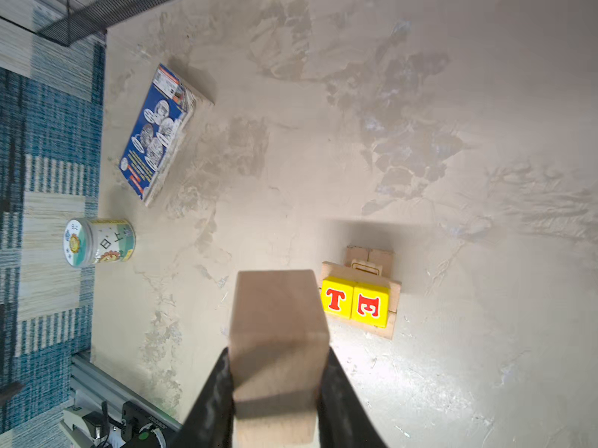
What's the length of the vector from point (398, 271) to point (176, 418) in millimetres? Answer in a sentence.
It comes to 442 millimeters.
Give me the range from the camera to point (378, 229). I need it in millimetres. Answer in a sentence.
It's 299 millimeters away.
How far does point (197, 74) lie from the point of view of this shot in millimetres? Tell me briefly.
404 millimeters.
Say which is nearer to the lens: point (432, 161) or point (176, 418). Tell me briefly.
Point (432, 161), it seems.
